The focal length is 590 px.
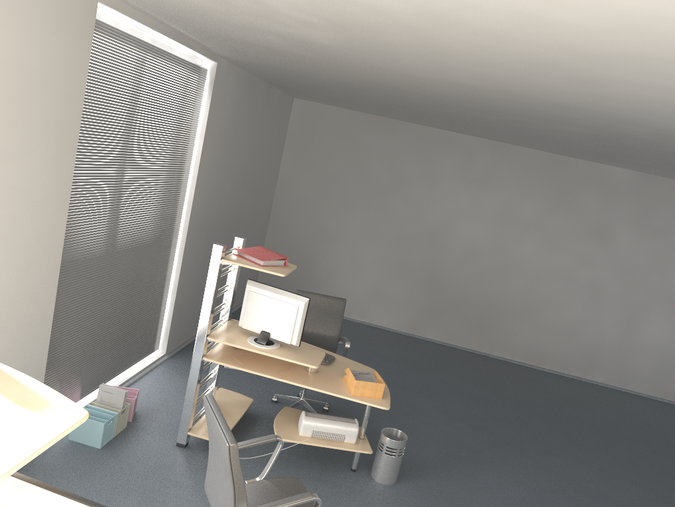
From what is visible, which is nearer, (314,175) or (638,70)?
(638,70)

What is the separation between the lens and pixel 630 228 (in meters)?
8.01

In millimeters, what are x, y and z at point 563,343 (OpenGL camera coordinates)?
(3217, -1277, -8350)

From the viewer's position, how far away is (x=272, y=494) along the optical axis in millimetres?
3144

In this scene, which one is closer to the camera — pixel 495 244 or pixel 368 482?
pixel 368 482

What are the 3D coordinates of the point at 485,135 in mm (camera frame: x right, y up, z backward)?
(1894, 1513, -7514)

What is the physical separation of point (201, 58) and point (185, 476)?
11.8ft

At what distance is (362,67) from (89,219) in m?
2.19

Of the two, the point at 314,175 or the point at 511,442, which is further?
the point at 314,175

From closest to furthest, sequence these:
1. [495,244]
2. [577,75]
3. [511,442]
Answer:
[577,75] < [511,442] < [495,244]

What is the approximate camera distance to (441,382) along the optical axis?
7.00 meters

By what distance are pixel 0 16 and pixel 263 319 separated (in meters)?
2.48

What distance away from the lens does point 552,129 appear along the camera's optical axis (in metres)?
5.35

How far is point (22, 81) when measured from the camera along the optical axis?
3.03 m

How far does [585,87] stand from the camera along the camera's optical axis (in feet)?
10.3

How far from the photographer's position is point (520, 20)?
7.15 feet

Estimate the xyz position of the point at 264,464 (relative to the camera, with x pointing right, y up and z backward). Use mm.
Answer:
(-550, -1581, -4416)

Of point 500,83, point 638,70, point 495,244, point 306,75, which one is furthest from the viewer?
point 495,244

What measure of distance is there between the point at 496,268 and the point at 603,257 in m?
1.45

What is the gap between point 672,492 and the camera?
5472mm

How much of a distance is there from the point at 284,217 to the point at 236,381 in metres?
3.46

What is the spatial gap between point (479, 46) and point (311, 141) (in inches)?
232

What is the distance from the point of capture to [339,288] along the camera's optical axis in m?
8.74
